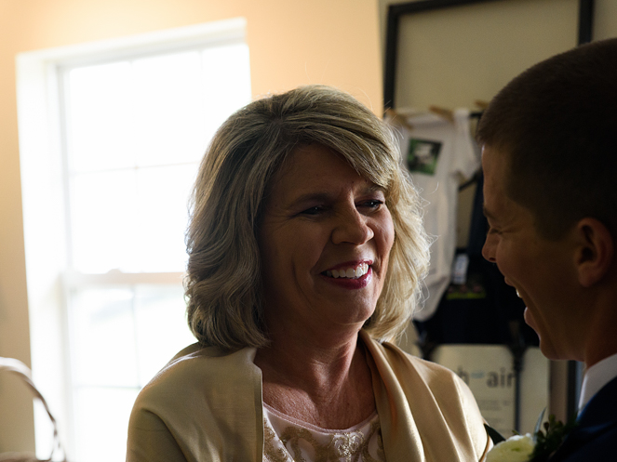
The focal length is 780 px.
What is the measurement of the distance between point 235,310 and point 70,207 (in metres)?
2.76

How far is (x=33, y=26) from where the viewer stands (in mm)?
3873

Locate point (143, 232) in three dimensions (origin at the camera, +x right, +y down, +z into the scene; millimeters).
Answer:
(-810, 9, 3832)

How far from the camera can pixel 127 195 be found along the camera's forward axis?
388cm

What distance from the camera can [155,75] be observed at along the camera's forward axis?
12.4 feet

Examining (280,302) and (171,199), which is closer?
(280,302)

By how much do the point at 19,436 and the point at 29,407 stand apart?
169mm

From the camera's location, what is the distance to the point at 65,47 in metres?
3.80

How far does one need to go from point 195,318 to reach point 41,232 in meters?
2.61

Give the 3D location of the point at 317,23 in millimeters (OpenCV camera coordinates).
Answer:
(38, -852, 3217)

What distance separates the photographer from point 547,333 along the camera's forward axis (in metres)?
0.85

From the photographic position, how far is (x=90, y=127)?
3999mm

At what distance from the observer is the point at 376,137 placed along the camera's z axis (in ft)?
5.26

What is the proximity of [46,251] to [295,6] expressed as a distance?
1811mm

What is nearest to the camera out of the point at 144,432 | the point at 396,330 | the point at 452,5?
the point at 144,432

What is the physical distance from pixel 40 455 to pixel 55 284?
0.86 metres

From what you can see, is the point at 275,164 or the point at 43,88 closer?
the point at 275,164

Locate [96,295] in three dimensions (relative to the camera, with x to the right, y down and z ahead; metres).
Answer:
(-1.08, 0.33, 3.98)

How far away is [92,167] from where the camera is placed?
401 centimetres

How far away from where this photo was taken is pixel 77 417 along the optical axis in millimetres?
4041

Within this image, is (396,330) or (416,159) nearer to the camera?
(396,330)

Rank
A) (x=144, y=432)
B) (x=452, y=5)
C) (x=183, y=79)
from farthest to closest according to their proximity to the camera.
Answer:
(x=183, y=79), (x=452, y=5), (x=144, y=432)

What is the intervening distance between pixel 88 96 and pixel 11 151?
477 millimetres
